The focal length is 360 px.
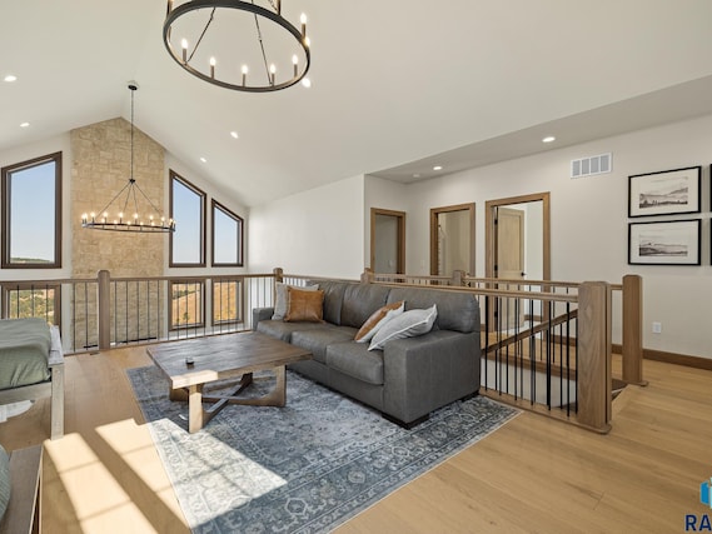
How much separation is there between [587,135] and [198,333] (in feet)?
25.6

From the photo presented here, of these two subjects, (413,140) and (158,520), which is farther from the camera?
(413,140)

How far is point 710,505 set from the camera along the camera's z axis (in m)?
1.82

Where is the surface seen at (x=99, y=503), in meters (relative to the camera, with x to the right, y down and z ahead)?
(-1.29, 1.19, 1.76)

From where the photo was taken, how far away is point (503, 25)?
10.3 feet

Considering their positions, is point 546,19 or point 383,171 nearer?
point 546,19

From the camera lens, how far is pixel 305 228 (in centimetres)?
713

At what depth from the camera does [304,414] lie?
9.02 feet

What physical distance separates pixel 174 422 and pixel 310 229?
4.79m

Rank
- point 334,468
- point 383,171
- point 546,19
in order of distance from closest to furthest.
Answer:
1. point 334,468
2. point 546,19
3. point 383,171

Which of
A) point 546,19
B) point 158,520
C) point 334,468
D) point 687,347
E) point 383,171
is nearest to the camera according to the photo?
point 158,520

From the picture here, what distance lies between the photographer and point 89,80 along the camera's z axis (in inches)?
198

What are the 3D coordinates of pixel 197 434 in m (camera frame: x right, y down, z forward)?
(-1.10, 1.15, 2.43)

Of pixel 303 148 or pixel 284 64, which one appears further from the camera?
pixel 303 148

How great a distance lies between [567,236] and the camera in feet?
16.2

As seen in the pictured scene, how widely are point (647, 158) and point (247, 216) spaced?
7.77 metres

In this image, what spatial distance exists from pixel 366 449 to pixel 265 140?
5145mm

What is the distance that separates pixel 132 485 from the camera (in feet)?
6.20

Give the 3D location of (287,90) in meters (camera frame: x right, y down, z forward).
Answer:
(-0.90, -2.28, 4.62)

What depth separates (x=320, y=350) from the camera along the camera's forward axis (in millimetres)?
3192

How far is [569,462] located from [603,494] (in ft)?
0.95

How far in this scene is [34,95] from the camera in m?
4.69

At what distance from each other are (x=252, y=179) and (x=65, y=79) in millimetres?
3333
